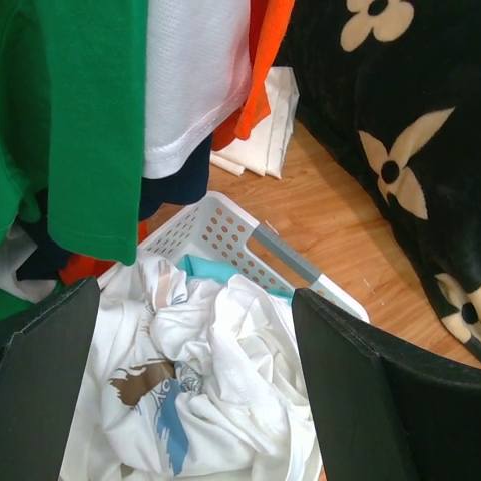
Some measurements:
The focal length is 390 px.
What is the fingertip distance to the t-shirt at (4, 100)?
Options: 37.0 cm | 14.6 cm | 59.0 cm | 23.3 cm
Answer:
14.6 cm
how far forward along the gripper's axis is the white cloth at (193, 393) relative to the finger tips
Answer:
0.9 cm
